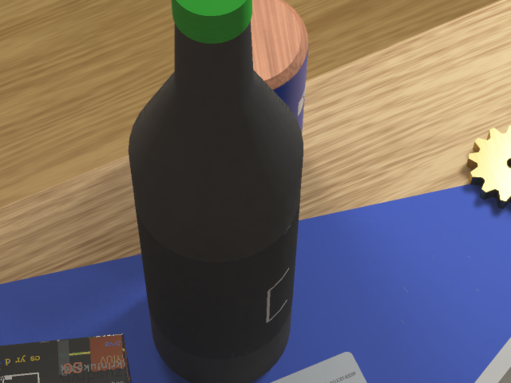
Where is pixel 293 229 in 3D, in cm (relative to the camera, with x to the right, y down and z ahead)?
(1.7, 1.7, 65.4)

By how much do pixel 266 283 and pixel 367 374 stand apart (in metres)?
0.126

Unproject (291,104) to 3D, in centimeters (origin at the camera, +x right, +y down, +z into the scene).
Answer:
(1.9, -4.5, 74.4)

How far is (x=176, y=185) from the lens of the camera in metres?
0.593

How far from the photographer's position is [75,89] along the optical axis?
1680mm

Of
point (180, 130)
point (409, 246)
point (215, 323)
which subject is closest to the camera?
point (180, 130)

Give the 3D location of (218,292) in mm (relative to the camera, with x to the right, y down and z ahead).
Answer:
(-17, 47, 659)

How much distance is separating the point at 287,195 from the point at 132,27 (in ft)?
3.752

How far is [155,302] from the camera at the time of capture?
2.322 feet

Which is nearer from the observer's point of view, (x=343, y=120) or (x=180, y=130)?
(x=180, y=130)

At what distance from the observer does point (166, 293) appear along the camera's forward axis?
0.680m

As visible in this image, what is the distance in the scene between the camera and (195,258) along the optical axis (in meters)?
0.631

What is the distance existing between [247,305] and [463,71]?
0.857 ft

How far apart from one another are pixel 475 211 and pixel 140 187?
0.272 m

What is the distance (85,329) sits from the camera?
0.779 meters

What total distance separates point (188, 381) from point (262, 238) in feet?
0.544

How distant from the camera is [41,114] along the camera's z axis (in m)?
1.663

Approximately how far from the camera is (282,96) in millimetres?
728

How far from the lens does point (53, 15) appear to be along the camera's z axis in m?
1.733

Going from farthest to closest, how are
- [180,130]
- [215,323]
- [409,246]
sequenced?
[409,246] > [215,323] > [180,130]

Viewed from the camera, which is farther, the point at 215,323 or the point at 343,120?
the point at 343,120

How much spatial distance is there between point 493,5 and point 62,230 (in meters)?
0.303

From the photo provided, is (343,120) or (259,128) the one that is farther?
(343,120)
